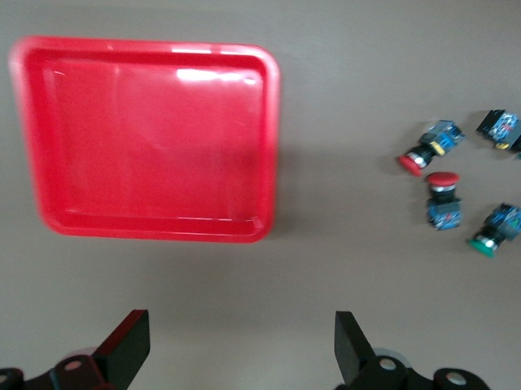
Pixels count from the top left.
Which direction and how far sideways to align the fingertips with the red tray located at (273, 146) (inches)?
0.9 in to the right
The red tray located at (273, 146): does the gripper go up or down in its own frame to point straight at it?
up
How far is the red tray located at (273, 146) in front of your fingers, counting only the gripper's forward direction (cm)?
26.5 cm
